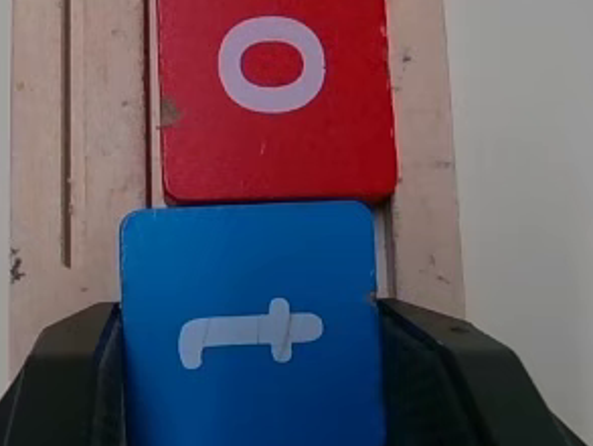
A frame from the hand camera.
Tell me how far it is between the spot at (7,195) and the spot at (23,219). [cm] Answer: 0.4 cm
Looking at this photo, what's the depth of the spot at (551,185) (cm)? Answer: 11.8 cm
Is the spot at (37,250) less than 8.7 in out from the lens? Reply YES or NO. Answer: YES
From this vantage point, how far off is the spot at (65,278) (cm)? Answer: 10.4 cm
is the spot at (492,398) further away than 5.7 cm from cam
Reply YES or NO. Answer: YES
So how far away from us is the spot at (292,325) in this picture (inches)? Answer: 3.7 in
